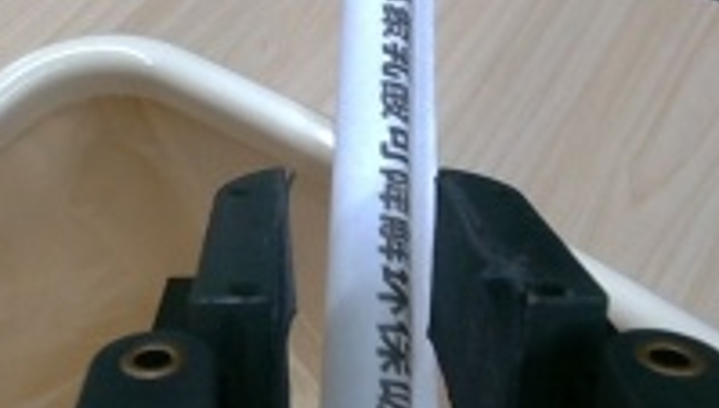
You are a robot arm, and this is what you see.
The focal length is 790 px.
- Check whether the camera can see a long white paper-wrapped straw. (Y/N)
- Y.
